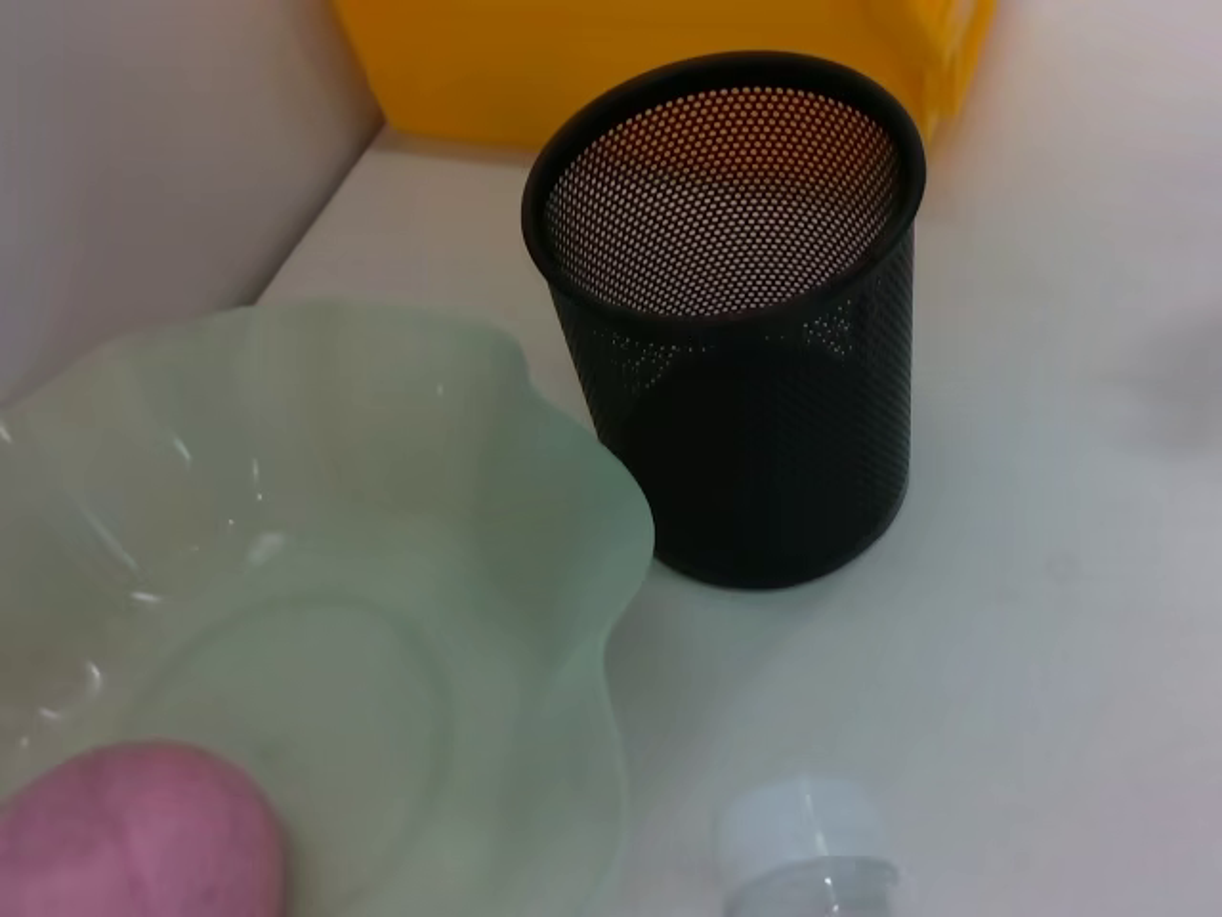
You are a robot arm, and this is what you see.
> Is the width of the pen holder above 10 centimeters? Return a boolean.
false
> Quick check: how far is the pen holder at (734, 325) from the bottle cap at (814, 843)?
11.9 centimeters
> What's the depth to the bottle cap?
25.8 centimeters
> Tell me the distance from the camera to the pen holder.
21.9 centimeters
